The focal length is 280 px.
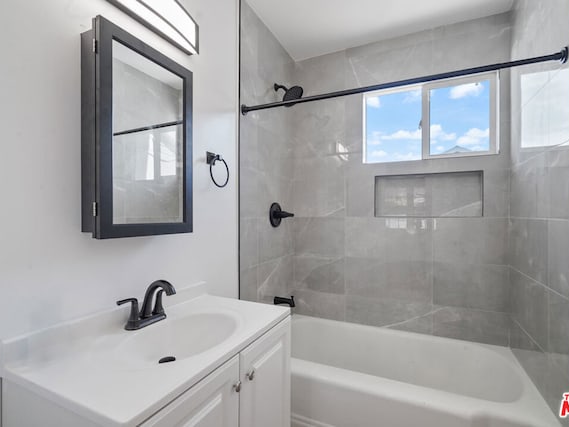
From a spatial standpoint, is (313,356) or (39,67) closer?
(39,67)

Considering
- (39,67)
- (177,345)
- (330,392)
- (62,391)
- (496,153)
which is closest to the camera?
(62,391)

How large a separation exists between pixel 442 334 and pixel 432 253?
601 millimetres

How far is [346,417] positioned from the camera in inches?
55.7

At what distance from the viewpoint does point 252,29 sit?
198 centimetres

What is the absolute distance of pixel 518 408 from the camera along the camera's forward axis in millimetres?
1265

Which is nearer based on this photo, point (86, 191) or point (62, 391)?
point (62, 391)

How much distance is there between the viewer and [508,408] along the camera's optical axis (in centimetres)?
125

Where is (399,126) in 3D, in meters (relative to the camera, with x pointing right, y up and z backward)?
(0.94, 0.71, -2.25)

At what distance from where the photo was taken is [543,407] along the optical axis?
129cm

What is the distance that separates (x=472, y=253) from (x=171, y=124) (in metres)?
2.10

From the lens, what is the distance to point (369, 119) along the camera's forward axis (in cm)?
235

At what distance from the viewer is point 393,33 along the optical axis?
2153 millimetres

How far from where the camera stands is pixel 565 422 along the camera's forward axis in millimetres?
1163

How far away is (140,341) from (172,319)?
154mm

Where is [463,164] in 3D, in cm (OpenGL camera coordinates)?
(129, 35, -197)

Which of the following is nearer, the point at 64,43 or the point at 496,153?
the point at 64,43

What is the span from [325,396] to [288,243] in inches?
48.7

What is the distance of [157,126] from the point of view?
1.19 metres

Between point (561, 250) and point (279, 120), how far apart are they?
195 cm

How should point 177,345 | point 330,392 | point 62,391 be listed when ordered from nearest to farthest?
point 62,391, point 177,345, point 330,392

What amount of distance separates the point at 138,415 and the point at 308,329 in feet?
6.28

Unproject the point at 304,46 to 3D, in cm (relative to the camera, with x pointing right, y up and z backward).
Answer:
(17, 142, -235)
